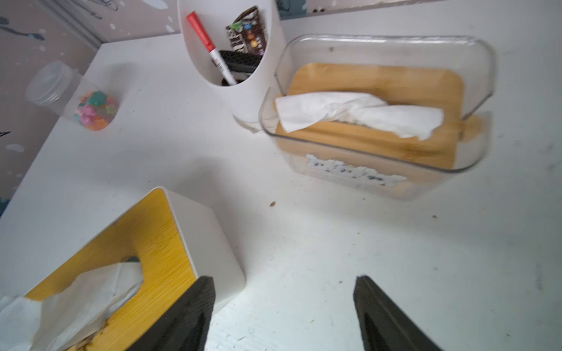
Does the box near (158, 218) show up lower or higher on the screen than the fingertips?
Higher
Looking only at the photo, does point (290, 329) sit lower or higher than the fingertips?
Lower
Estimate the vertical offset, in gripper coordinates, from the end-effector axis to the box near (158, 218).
Down 0.040 m
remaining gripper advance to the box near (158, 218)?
0.097 m
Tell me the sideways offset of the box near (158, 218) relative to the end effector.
Left 0.127 m
